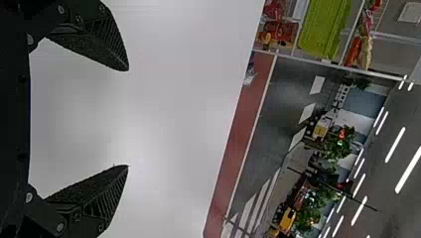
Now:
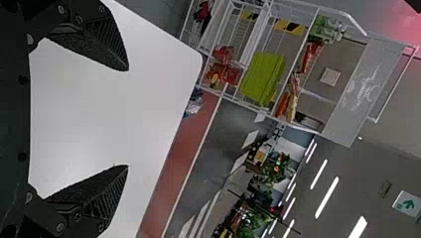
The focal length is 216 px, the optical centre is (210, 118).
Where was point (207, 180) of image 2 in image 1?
[265, 158]
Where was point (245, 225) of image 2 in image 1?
[309, 204]
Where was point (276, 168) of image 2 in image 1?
[340, 142]
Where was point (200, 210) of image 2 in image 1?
[260, 189]
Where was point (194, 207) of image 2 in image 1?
[254, 186]
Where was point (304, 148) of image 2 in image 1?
[372, 118]
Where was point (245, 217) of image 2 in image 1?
[308, 196]
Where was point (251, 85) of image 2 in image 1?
[311, 37]
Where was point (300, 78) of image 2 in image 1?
[373, 17]
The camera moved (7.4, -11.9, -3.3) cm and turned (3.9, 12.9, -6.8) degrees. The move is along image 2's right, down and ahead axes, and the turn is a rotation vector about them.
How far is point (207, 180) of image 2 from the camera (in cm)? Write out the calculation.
Match in image 1: (265, 158)
Lens distortion: small
With the camera's turn undone = (265, 158) rotated by (-3.9, -12.9, 6.8) degrees = (210, 175)
Disparity in y = 175 - 180 = -5 px, too small to triangulate
Depth by eye ≈ 466.0 cm
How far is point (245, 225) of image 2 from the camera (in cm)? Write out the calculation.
Match in image 1: (309, 204)
Lens distortion: small
With the camera's turn undone = (309, 204) rotated by (-3.9, -12.9, 6.8) degrees = (246, 223)
Disparity in y = 223 - 225 = -2 px, too small to triangulate
Depth by eye ≈ 980.4 cm
